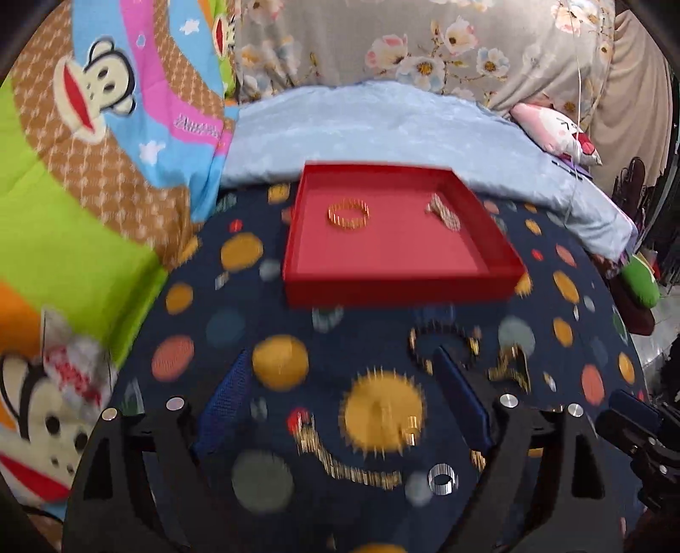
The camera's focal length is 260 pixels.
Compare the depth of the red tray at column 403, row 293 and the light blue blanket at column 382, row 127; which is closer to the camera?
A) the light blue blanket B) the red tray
B
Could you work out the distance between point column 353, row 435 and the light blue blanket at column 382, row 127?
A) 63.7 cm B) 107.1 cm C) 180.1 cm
A
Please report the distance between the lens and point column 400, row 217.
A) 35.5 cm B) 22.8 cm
A
